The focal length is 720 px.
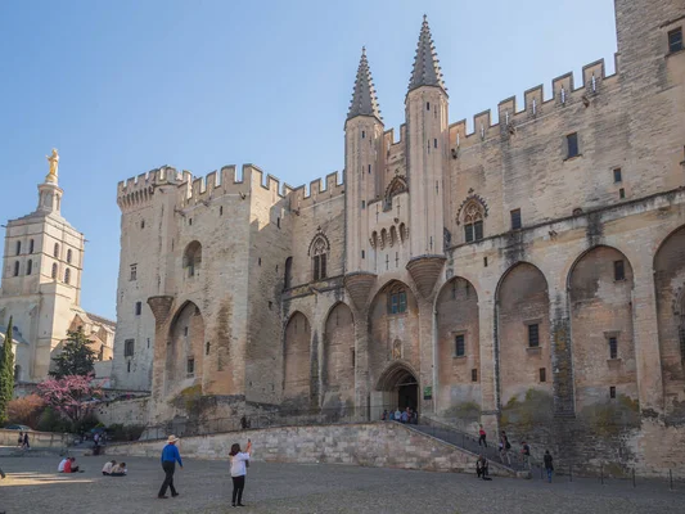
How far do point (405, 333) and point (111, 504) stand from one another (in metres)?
19.3

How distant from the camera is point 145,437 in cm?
3604

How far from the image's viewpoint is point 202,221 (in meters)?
37.9

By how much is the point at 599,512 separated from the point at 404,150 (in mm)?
22381

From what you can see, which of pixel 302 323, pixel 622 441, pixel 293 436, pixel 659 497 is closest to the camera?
pixel 659 497

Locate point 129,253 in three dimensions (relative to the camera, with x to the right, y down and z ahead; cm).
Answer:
(-1326, -20, 4479)

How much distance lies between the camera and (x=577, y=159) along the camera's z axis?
27.4 metres

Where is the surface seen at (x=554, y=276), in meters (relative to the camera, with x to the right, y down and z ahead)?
(7.63, 0.72, 25.93)

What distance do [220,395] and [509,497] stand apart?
20.5m

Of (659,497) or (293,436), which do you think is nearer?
(659,497)

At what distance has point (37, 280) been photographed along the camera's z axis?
60.6 metres

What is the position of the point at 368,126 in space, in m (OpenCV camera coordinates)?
(1.22, -6.21, 34.28)

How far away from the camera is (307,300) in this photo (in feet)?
117

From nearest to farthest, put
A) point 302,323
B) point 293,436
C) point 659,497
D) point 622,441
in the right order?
point 659,497 → point 622,441 → point 293,436 → point 302,323

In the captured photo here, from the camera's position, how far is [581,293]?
2548 cm

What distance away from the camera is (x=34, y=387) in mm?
48112

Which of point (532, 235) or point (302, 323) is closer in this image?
point (532, 235)

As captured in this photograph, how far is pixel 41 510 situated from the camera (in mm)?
12184

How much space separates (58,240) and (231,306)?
1412 inches

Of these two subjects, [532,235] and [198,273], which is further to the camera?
[198,273]

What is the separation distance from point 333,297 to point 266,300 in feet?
12.8

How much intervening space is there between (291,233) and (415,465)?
57.7ft

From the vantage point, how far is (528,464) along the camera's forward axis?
22.9 metres
